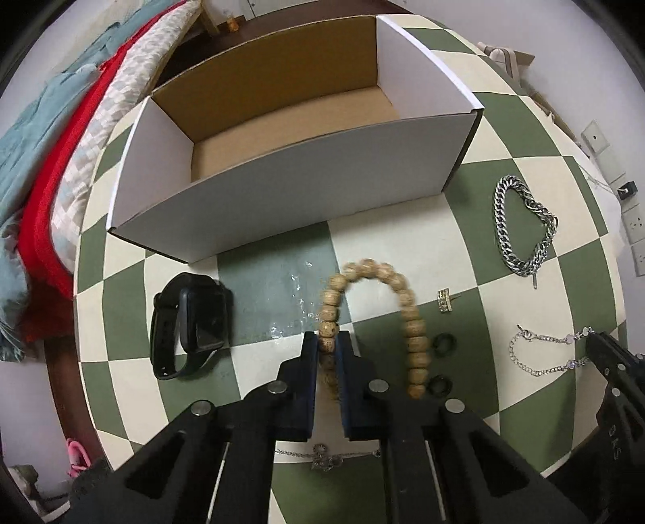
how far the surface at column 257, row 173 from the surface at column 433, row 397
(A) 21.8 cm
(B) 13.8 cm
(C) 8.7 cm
B
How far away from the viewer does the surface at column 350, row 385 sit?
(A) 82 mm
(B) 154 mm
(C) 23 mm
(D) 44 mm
A
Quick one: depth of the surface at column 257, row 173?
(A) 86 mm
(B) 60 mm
A
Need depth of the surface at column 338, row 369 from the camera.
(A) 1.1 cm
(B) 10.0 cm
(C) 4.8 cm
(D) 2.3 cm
B
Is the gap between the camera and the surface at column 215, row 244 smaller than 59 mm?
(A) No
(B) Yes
A
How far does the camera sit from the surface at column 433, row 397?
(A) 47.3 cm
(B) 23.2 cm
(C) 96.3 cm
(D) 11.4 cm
D
